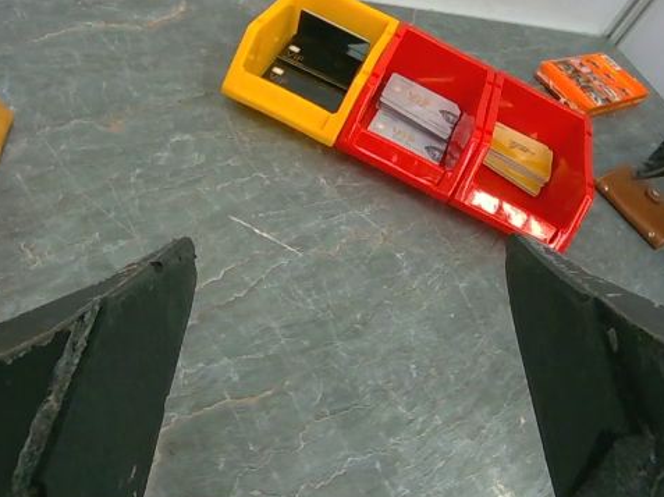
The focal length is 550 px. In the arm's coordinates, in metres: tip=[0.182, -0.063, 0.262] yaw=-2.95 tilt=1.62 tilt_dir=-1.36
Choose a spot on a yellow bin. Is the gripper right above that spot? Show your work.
Yellow bin: pixel (269, 34)
Where the gripper would land: (216, 490)
Gap right in the image ≈ -0.026 m (measured in the arm's xy plane; from this camera angle, the point appears right of the landing spot)
Gap up in the image ≈ 0.392 m
Image right, in the arm's axes = (cos(yaw), sin(yaw)) = (cos(-2.95), sin(-2.95)) = (-0.982, -0.190)
Image up, in the arm's axes = (-sin(yaw), cos(yaw)) = (0.190, -0.982)
Move = gap right * image right + gap up * image up = -0.026 * (-0.982, -0.190) + 0.392 * (0.190, -0.982) = (0.100, -0.380) m
Goal = tip + move = (0.182, -0.063) + (0.100, -0.380) = (0.282, -0.443) m
Distance to move = sqrt(0.100^2 + (-0.380)^2) = 0.393 m
Lined up (within 0.02 m)? 0.393 >= 0.02, so no
